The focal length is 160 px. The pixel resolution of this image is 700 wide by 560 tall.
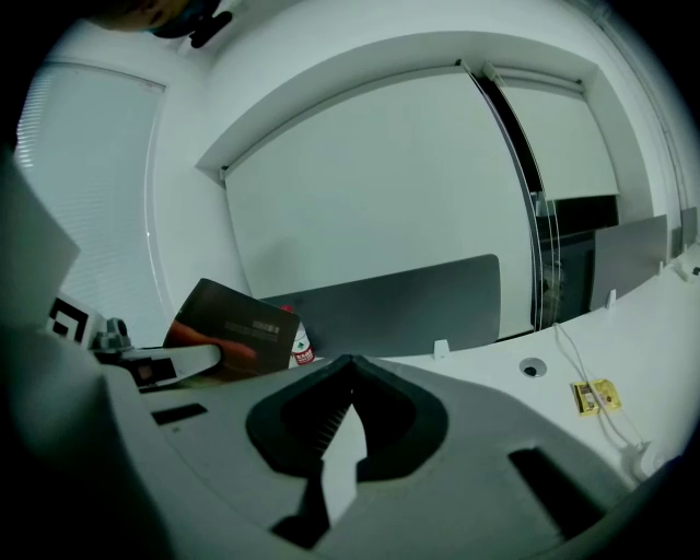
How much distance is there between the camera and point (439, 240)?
0.497m

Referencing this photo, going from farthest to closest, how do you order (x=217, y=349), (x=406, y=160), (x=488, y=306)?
(x=406, y=160) → (x=488, y=306) → (x=217, y=349)

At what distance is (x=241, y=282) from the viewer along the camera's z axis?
2.591 feet

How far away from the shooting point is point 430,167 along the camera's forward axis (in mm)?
453

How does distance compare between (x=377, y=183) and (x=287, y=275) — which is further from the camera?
(x=287, y=275)

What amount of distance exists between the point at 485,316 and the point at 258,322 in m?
0.464

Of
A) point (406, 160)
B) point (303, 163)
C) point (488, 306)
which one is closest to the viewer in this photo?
point (488, 306)

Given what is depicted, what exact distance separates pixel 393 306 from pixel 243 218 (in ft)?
2.692

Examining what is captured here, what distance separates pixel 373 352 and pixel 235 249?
86.8 centimetres

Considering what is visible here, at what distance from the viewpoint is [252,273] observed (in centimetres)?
77.6

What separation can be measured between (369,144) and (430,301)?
55.2 cm

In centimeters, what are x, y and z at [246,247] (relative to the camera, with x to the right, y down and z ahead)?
(-54.1, -14.2, 75.3)

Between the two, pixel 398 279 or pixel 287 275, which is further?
pixel 287 275

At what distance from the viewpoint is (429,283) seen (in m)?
0.358

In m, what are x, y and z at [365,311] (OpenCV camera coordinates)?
(0.036, 0.094, 0.427)

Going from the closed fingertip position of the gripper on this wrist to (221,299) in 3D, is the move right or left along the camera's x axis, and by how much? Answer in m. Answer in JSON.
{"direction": "left", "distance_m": 0.144}

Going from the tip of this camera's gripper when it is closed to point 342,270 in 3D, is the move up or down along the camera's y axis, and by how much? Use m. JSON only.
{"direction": "up", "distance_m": 0.071}

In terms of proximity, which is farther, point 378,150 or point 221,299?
point 378,150

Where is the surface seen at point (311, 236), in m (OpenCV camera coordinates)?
(-0.162, -0.153, 0.630)

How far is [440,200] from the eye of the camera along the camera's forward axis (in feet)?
1.537

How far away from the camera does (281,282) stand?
723 millimetres

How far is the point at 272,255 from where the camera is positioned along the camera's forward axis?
70.8 cm

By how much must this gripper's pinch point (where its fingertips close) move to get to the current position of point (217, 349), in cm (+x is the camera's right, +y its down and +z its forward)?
(-14.3, 2.9, 3.7)

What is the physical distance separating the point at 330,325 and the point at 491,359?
44.5 cm

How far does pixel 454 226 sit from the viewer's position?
47.3 centimetres

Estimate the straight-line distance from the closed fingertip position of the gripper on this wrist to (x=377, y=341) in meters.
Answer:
0.371

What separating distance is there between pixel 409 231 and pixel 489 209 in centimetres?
28.3
